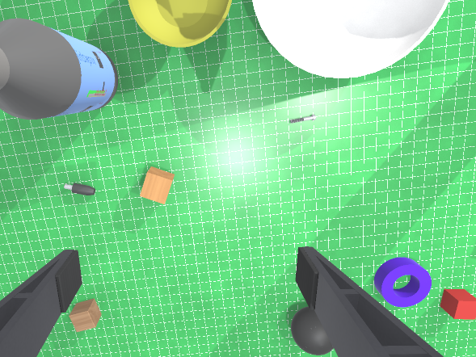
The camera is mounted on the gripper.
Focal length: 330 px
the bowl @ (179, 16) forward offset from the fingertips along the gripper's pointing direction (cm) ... 26.9
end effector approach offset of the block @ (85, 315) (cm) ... 24.2
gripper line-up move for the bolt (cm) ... 12.3 to the right / 3.0 up
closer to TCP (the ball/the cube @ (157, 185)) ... cube
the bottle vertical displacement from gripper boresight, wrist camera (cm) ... 7.6 up
